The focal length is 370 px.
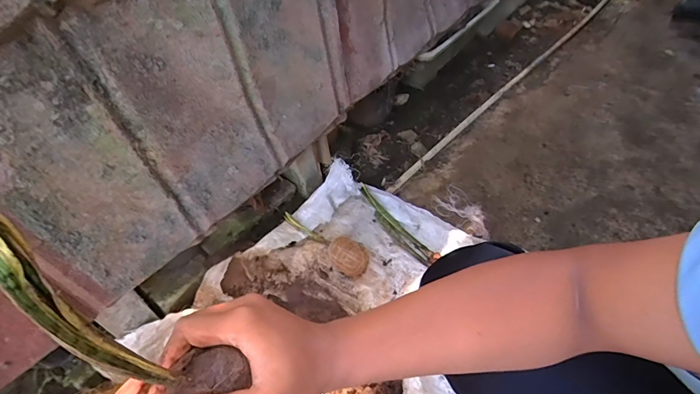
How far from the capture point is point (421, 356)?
0.317 meters

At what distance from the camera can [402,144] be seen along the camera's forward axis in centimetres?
115.9

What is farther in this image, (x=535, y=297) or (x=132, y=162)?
(x=132, y=162)

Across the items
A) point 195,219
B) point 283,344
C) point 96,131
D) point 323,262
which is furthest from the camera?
point 323,262

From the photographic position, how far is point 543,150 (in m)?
1.064

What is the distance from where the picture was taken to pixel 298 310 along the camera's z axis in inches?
31.90

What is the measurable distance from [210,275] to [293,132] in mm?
354

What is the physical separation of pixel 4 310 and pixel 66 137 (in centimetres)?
23.8

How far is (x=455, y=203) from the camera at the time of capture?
38.99 inches

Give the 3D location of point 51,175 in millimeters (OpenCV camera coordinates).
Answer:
(-374, -27, 472)

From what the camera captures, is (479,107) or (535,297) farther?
(479,107)

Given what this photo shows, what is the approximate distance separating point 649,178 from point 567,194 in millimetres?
216

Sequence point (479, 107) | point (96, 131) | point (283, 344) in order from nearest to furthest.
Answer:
point (283, 344), point (96, 131), point (479, 107)

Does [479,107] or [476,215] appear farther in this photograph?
[479,107]

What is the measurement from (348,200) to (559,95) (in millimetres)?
797

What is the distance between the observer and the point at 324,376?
0.300 meters

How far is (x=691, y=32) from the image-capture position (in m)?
1.279

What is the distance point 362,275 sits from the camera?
0.875 metres

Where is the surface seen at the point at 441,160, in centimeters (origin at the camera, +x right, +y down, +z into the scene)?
(27.0, -10.7, 109.8)

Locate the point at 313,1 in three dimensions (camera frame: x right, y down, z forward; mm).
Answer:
(-64, -348, 667)

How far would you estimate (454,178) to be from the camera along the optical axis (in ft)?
3.464

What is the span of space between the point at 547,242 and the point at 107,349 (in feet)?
2.945

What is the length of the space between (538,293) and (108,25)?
0.552 meters
